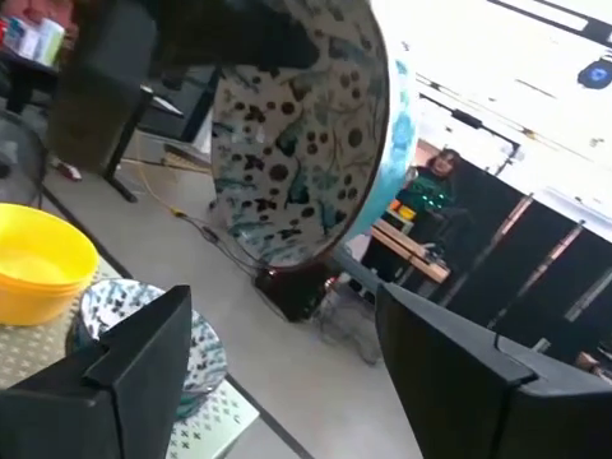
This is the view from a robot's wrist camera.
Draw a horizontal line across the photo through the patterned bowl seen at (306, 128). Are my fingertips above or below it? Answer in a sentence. In the photo, the fingertips are below the patterned bowl seen at (306, 128).
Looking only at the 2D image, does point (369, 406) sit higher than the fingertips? No.
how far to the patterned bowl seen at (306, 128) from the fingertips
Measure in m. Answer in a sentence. The gap from the gripper tips to the patterned bowl seen at (306, 128) is around 0.136 metres.
